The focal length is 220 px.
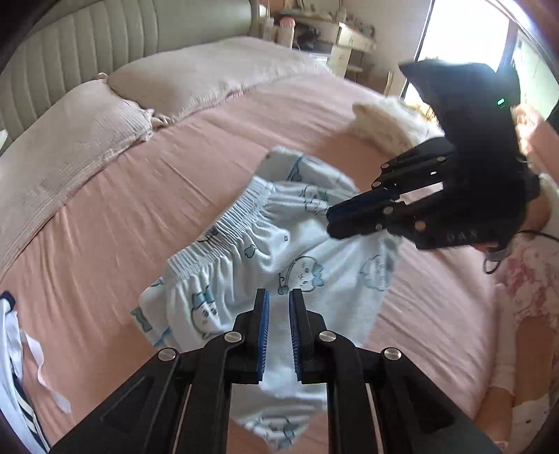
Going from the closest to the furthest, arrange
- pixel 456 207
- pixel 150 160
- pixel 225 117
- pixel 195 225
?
pixel 456 207
pixel 195 225
pixel 150 160
pixel 225 117

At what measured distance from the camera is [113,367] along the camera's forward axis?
117 mm

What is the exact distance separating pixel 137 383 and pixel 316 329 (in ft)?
0.23

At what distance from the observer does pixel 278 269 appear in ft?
0.52

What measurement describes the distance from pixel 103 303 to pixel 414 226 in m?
0.25

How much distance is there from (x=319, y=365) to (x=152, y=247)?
18.4 cm

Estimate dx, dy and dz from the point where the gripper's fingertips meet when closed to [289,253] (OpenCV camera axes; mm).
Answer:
(10, -23, 34)

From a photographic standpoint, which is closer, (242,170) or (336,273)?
(336,273)

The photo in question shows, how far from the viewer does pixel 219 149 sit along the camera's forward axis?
274 millimetres

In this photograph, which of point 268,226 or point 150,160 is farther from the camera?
point 150,160

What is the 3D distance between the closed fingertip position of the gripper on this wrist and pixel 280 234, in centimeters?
5.3

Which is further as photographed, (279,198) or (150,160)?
(150,160)

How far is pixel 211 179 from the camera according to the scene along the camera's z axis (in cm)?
24.1

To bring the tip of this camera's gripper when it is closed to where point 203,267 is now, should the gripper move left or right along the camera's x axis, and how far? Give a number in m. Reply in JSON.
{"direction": "left", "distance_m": 0.050}

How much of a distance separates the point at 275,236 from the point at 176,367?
122 mm

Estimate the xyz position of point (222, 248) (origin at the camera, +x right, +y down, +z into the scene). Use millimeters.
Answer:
(-39, 8, 148)

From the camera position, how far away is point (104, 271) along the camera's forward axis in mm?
162

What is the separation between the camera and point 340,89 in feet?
1.66

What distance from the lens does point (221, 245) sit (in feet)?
0.49

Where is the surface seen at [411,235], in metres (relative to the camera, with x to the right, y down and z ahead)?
(0.074, -0.001, 0.101)

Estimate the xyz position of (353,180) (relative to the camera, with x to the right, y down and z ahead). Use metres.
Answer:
(0.103, -0.078, 0.271)

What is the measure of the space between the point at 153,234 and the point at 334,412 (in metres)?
0.21

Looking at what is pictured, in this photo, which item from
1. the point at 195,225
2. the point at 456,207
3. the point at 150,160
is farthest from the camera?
the point at 150,160

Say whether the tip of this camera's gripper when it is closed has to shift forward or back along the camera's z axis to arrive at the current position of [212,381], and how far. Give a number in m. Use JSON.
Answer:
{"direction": "back", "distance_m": 0.080}

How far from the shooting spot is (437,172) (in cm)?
9.9

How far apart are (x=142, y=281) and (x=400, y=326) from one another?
0.24 meters

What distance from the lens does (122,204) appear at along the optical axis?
0.21m
